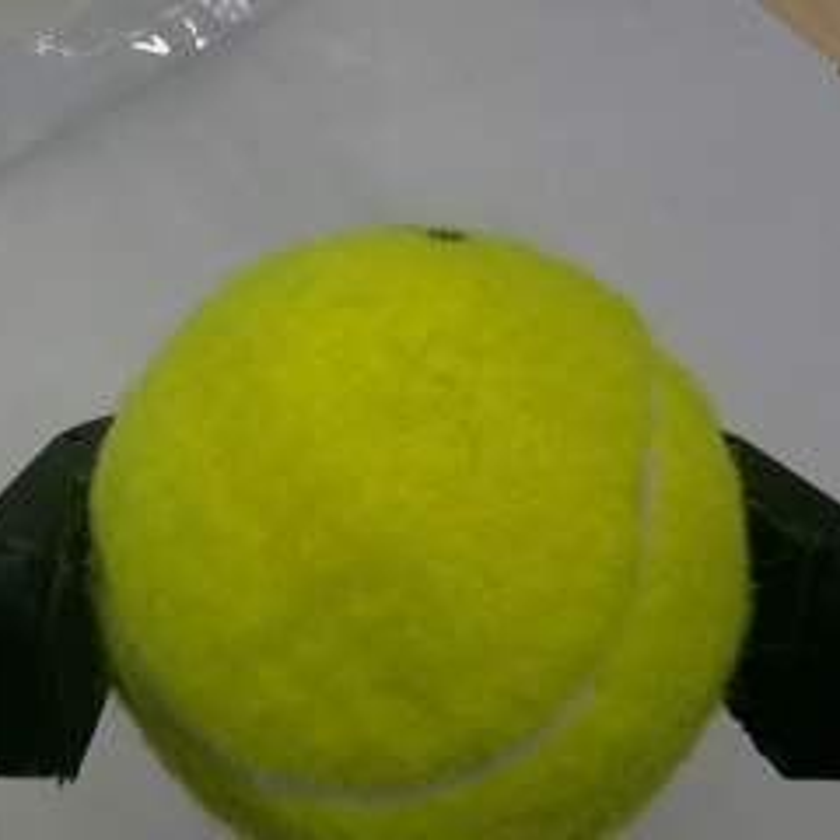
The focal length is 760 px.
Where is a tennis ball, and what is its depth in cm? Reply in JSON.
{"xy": [418, 586], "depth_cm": 5.7}
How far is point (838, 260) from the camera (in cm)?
24.3
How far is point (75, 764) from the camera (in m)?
0.074
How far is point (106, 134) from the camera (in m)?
0.258
